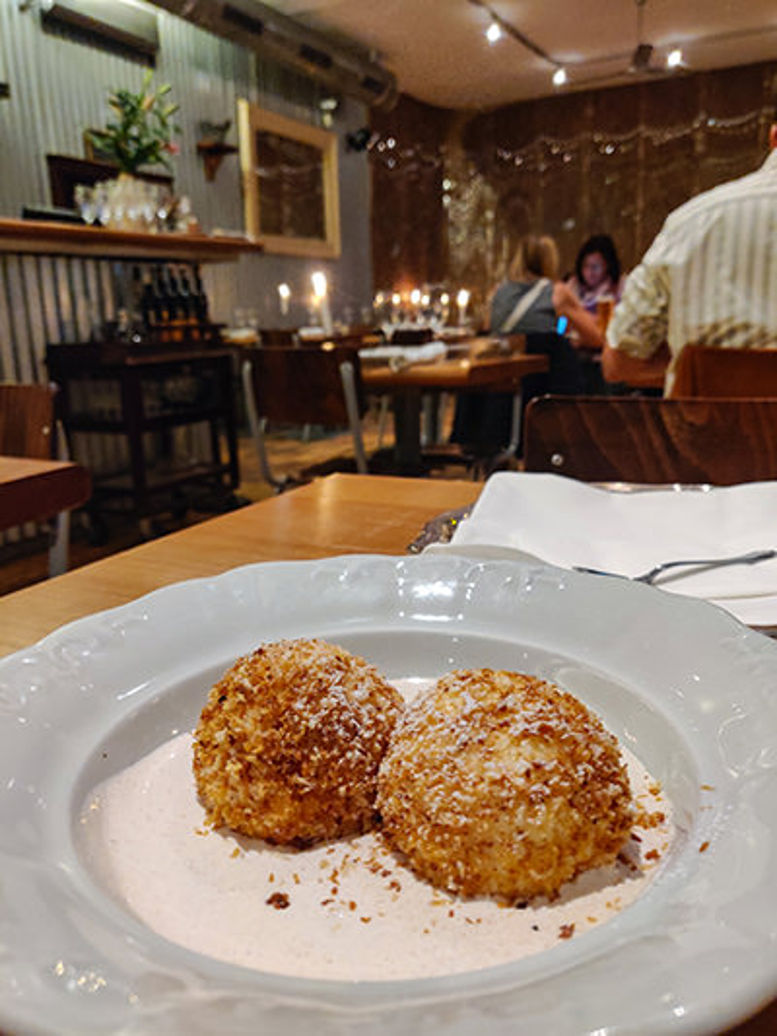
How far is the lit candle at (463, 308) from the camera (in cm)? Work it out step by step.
Edges: (465, 288), (459, 324)
Actual size ~ 22.7 cm
Apparent size = sqrt((465 - 459)**2 + (324 - 288)**2) = 36 px
Focal length ~ 810 px
Distance from the camera = focal length * actual size / apparent size = 810 * 22.7 / 36 = 510.8 cm
